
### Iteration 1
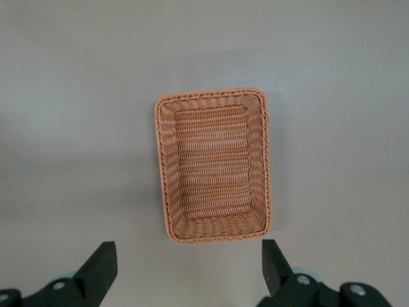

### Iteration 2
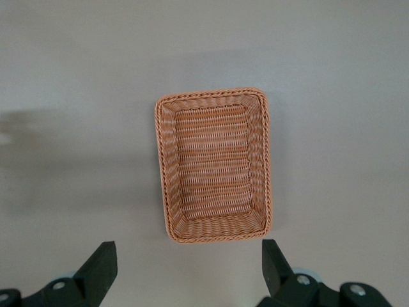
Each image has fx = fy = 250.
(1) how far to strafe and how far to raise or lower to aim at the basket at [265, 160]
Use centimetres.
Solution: Jog 14.4 cm to the right and 0.4 cm up.
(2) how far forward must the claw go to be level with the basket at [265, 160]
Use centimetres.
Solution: It's 37.1 cm.
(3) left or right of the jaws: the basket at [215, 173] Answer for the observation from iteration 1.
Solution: Right, no doubt.
